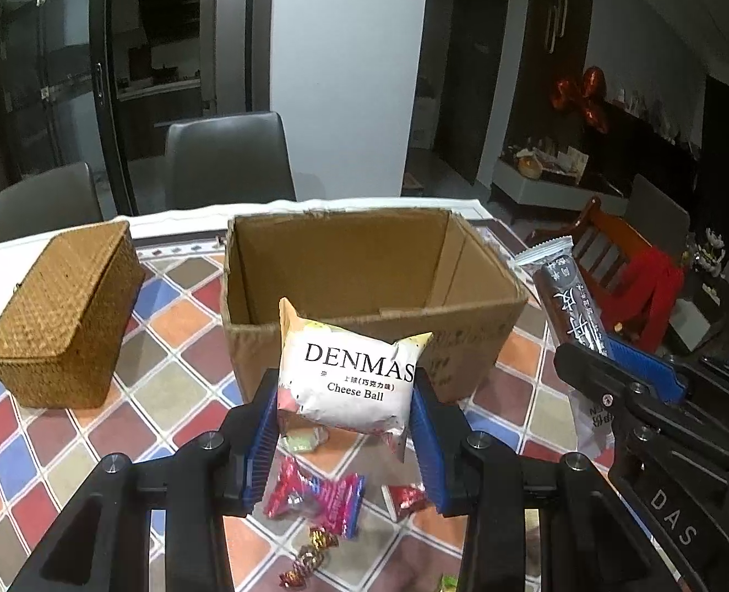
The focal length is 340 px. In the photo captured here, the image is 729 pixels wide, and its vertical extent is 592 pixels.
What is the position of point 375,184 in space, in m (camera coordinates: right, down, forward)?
(0.055, -0.508, 1.489)

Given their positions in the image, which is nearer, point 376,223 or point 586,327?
point 586,327

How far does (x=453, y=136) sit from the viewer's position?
9.952 ft

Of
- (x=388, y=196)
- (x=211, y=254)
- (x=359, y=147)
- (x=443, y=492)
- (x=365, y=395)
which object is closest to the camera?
(x=443, y=492)

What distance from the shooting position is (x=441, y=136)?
3258mm

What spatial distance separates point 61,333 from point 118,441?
12.3cm

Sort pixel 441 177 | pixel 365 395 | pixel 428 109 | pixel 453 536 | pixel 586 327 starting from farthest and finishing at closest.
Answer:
1. pixel 428 109
2. pixel 441 177
3. pixel 453 536
4. pixel 586 327
5. pixel 365 395

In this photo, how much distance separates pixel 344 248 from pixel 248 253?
9.9 centimetres

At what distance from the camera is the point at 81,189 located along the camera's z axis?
57.4 centimetres

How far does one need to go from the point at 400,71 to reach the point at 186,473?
145.4cm

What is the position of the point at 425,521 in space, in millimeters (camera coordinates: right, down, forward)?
(57, 197, 246)

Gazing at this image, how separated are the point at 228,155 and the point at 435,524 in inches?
39.77

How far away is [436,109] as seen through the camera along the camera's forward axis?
313.7cm

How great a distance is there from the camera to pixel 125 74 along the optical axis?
2.300 metres

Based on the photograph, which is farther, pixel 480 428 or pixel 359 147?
pixel 359 147

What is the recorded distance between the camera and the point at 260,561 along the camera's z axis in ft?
0.665

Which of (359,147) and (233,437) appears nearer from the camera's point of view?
(233,437)

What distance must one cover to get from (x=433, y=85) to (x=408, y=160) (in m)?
0.987

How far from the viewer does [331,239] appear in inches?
13.23

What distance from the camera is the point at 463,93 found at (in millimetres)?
2714

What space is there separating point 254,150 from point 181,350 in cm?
76.0

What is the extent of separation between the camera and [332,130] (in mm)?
1265

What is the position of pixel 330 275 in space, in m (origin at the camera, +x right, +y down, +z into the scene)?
(-0.037, -0.022, 0.366)
